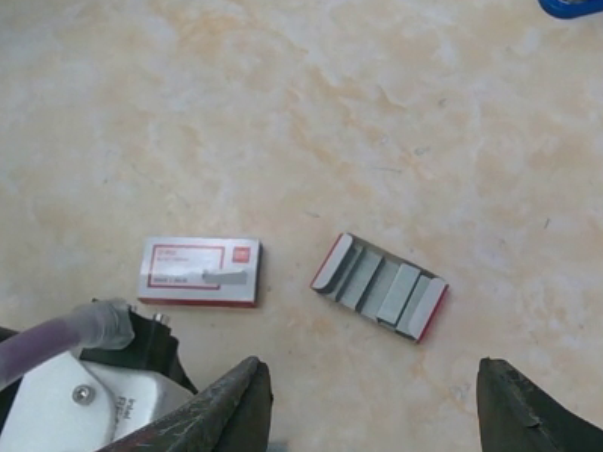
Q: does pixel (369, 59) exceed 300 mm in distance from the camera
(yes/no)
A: Yes
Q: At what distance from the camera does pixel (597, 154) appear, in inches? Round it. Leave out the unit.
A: 16
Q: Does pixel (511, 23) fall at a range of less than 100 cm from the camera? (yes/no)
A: Yes
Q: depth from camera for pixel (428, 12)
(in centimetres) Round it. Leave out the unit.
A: 46
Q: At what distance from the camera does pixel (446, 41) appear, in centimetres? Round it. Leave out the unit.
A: 45
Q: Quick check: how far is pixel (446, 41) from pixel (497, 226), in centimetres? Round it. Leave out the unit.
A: 14
